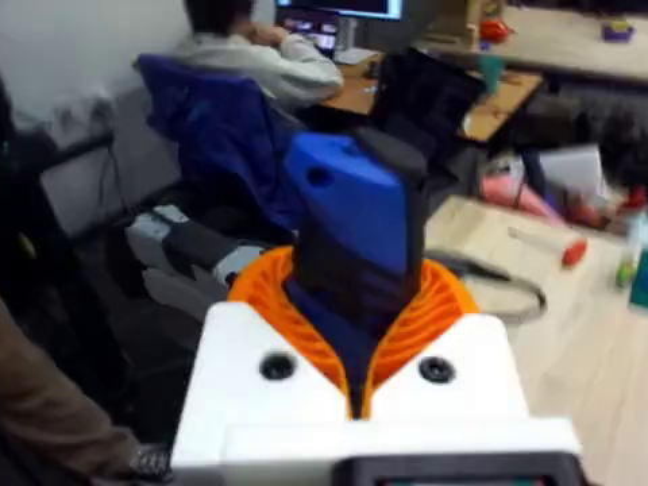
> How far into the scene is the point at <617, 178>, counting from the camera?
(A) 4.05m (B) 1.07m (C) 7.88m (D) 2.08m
D
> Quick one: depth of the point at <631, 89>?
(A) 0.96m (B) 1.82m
B
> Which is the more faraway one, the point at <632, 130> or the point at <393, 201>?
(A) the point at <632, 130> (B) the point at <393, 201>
A
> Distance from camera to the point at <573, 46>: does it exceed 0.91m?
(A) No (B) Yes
B
